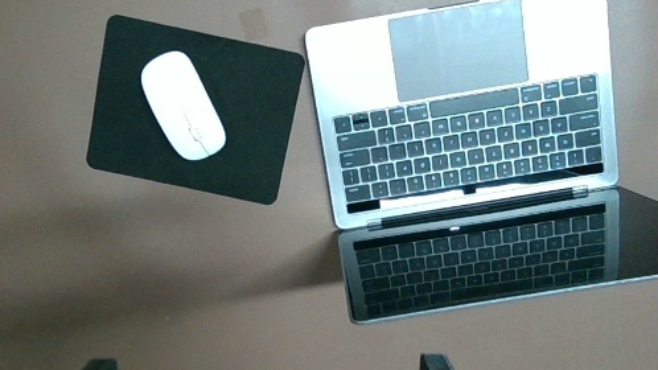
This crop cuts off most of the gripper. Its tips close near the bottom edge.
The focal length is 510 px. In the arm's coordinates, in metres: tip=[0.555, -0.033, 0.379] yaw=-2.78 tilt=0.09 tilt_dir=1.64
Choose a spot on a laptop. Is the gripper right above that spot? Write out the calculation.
Laptop: pixel (472, 109)
Where the gripper would land: (303, 171)
Gap right in the picture ≈ 0.173 m
Gap up in the picture ≈ 0.063 m
Picture right, in the arm's axes = (cos(yaw), sin(yaw)) = (cos(-2.78), sin(-2.78)) = (-0.935, -0.354)
Picture up, in the arm's axes = (-sin(yaw), cos(yaw)) = (0.354, -0.935)
Move = gap right × picture right + gap up × picture up = 0.173 × (-0.935, -0.354) + 0.063 × (0.354, -0.935) = (-0.139, -0.120) m
Target = tip + move = (0.555, -0.033) + (-0.139, -0.120) = (0.416, -0.153) m
Length of the move = √((-0.139)² + (-0.120)²) = 0.184 m
Lined up (within 0.02 m)? 0.184 ≥ 0.02, so no
